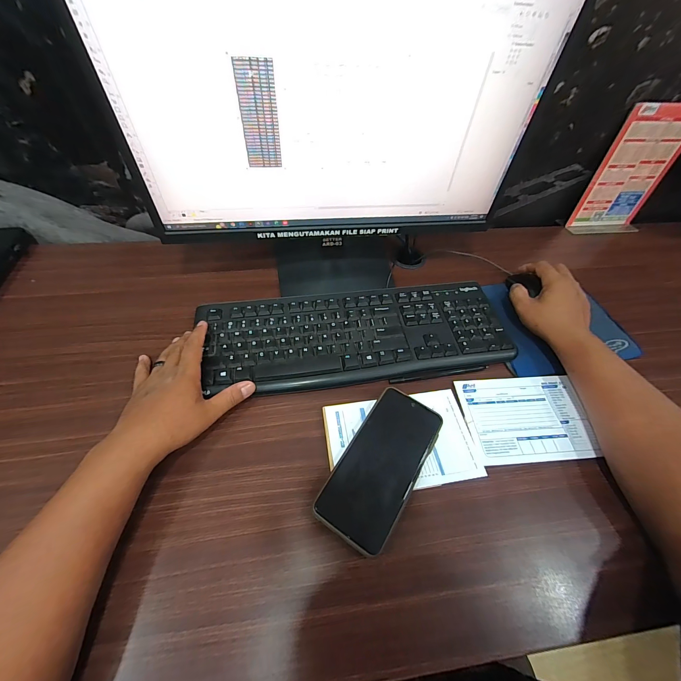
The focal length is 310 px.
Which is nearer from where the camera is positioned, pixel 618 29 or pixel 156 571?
pixel 156 571

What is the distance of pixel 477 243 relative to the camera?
0.572m

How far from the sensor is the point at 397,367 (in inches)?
15.85

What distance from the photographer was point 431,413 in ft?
1.182

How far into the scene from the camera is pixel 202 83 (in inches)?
12.30

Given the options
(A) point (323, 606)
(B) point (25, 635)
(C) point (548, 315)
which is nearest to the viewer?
(B) point (25, 635)

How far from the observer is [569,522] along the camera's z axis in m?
0.319

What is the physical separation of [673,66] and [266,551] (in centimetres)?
87.2

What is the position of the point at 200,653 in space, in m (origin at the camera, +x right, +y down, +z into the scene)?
(-0.114, 0.255, 0.249)

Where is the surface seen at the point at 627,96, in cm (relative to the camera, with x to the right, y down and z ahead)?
(46.5, -39.6, 49.5)

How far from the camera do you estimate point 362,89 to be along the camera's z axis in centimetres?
33.8

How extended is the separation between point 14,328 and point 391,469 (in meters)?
0.548

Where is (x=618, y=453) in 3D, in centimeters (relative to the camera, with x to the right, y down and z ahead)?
(29.9, 12.1, 32.9)

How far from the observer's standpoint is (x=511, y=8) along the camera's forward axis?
0.301 metres

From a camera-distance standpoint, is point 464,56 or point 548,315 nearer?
point 464,56

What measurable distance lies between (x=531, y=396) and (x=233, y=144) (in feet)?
1.585

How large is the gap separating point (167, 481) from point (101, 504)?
71mm

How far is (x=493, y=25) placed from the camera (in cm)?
30.9

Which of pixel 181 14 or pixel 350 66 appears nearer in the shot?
pixel 181 14

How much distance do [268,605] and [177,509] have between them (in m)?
0.125

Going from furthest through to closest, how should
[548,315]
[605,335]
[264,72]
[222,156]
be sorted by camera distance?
[605,335]
[548,315]
[222,156]
[264,72]

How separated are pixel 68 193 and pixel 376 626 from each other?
2.368ft

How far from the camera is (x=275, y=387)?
0.381 meters
